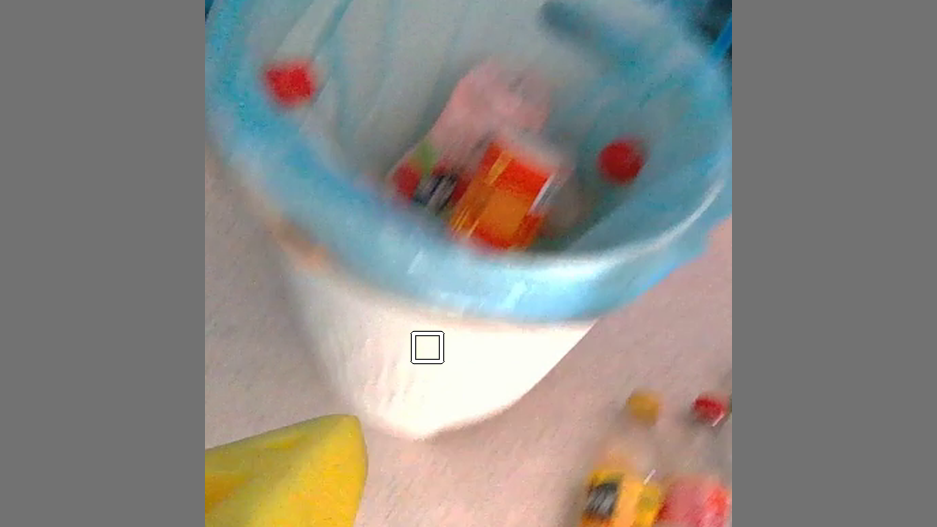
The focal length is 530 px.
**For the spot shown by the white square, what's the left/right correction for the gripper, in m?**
left by 0.066 meters

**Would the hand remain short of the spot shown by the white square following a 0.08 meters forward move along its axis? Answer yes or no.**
yes

